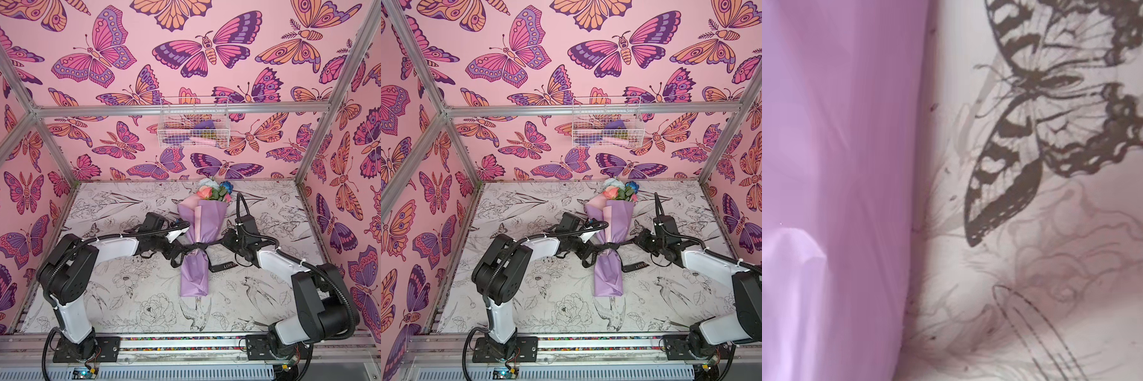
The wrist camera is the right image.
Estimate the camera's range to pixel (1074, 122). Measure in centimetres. I'd say 15.2 cm.
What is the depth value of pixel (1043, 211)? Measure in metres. It's 0.153 m away.
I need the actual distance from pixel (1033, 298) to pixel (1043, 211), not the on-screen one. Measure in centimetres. Estimated: 2.5 cm.
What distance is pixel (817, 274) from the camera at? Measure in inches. Roughly 5.2 in.
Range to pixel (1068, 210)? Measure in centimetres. Close to 15.0 cm.
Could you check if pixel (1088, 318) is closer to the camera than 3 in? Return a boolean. false
